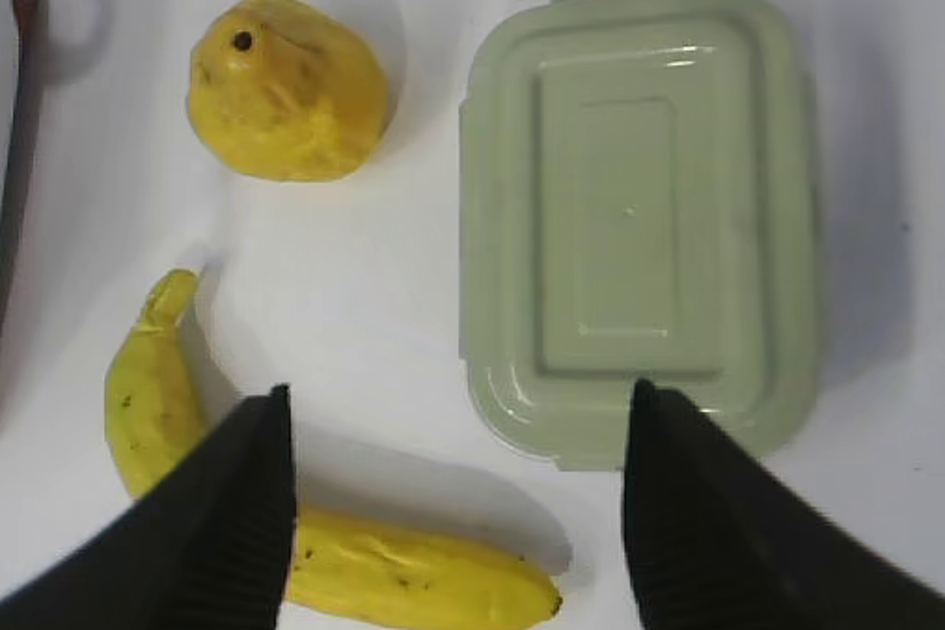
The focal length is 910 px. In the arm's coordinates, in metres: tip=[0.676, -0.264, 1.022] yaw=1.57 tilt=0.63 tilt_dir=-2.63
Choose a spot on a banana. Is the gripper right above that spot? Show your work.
Banana: at (366, 571)
Going straight down, the gripper lands at: (649, 395)
Error right in the image ≈ -0.095 m
Error up in the image ≈ -0.059 m
Image right, in the arm's axes = (cos(yaw), sin(yaw)) = (cos(1.57), sin(1.57)) = (0.001, 1.000)
Image up, in the arm's axes = (-sin(yaw), cos(yaw)) = (-1.000, 0.001)
Move = error right × image right + error up × image up = -0.095 × (0.001, 1.000) + (-0.059) × (-1.000, 0.001) = (0.059, -0.095) m
Goal = tip + move = (0.676, -0.264) + (0.059, -0.095) = (0.735, -0.359) m
Length of the move = √(0.059² + (-0.095)²) = 0.112 m
Lined up (within 0.02 m)? 0.112 ≥ 0.02, so no
